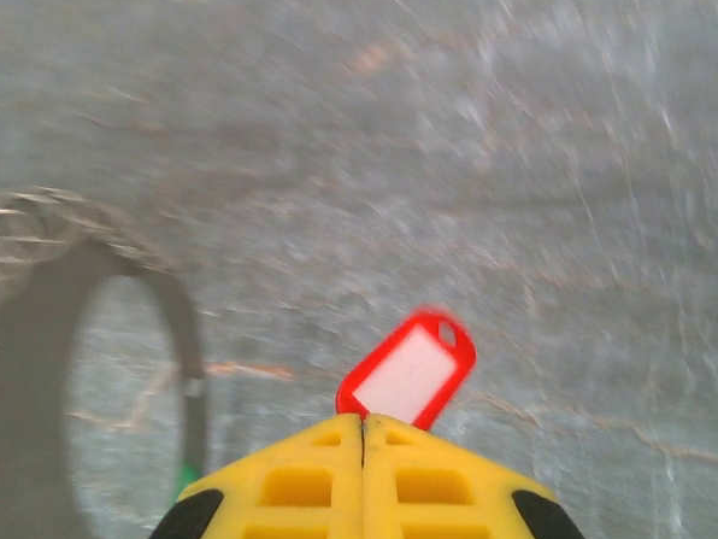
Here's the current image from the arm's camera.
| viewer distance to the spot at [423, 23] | 24.1 cm |
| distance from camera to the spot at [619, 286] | 17.9 cm |
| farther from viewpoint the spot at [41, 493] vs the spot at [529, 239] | the spot at [41, 493] |
